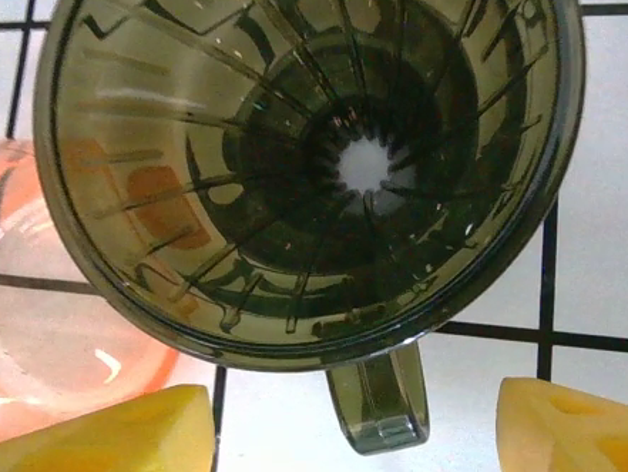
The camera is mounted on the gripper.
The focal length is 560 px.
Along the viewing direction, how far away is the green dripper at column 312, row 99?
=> 15.7 cm.
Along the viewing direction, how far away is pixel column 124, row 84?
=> 12.6 cm.
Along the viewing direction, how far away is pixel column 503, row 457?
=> 9.1 cm.
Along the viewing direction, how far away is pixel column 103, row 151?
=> 12.2 cm.
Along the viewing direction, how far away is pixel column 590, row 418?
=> 7.3 cm.
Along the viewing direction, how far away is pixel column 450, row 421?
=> 16.7 cm.
